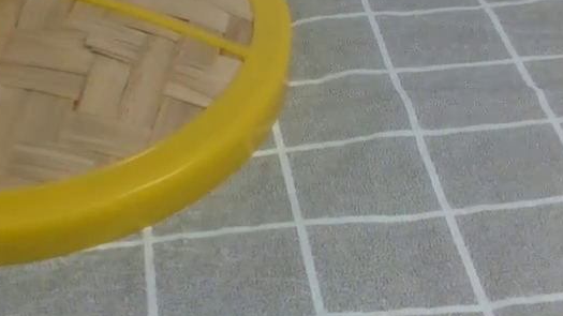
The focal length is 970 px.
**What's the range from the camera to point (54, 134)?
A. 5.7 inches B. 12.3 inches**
B. 12.3 inches

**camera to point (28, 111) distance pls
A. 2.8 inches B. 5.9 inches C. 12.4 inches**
C. 12.4 inches

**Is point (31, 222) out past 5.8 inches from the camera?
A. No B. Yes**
B. Yes

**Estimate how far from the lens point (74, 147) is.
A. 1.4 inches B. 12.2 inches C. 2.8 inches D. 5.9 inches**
B. 12.2 inches

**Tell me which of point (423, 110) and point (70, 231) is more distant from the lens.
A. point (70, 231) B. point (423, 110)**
B. point (423, 110)

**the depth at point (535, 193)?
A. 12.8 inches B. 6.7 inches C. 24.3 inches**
A. 12.8 inches

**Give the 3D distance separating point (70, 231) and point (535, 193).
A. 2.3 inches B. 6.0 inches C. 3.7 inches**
B. 6.0 inches

